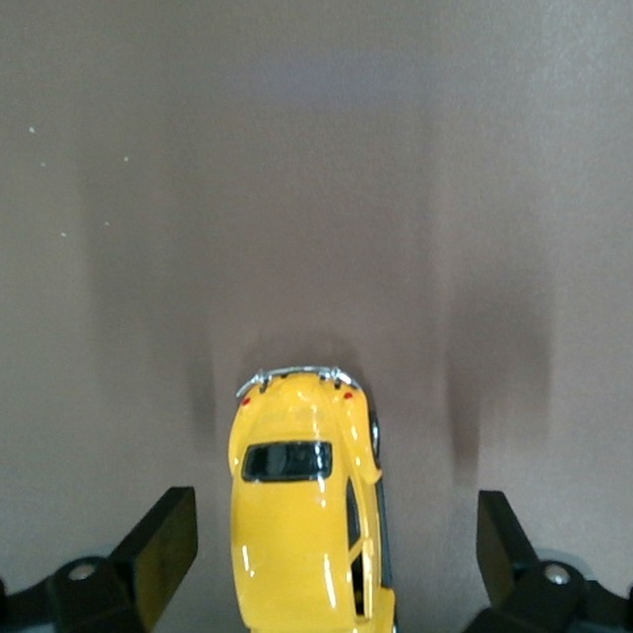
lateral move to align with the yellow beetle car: Left by 0.3 in
